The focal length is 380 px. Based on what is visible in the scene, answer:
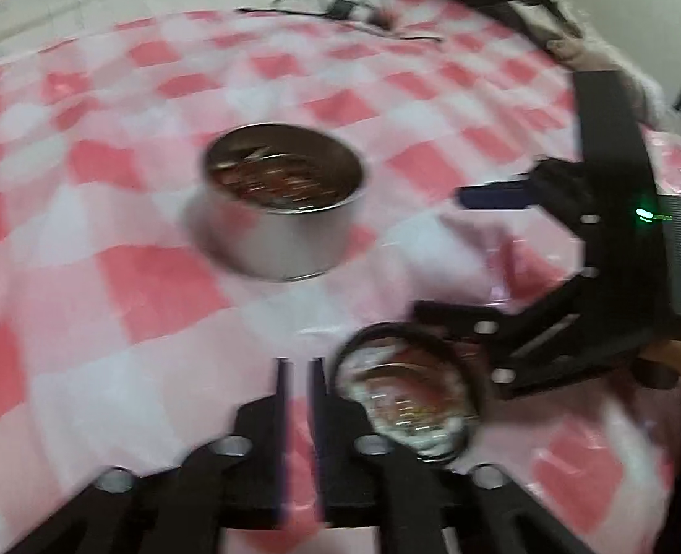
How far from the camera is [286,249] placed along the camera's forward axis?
0.659 ft

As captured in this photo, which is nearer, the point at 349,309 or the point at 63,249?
the point at 63,249

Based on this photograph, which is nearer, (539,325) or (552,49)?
(539,325)

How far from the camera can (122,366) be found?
143mm

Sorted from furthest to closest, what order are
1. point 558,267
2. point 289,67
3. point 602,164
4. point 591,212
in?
1. point 289,67
2. point 558,267
3. point 591,212
4. point 602,164

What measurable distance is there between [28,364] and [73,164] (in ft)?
0.438

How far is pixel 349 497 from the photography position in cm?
6.8

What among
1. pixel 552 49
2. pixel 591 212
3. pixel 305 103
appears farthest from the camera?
pixel 552 49

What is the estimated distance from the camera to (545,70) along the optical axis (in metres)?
0.549

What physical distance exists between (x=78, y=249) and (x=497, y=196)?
0.824 ft

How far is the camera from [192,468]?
2.68 inches

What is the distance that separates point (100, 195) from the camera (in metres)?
0.186

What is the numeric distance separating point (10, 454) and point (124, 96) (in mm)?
330

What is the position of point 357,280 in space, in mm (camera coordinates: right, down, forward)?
(10, 2, 225)

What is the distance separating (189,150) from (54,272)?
15.2 cm

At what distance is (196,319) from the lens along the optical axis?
17.2 centimetres

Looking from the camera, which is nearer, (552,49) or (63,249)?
(63,249)

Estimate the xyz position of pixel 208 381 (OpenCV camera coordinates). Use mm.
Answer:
(-57, 46, 156)

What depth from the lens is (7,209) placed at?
16.8 cm

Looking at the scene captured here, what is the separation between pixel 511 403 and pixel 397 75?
0.363 metres

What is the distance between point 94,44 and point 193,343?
43.0 cm

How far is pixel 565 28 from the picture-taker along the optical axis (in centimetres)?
58.3

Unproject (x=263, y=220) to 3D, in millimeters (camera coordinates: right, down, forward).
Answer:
(-38, -28, 184)
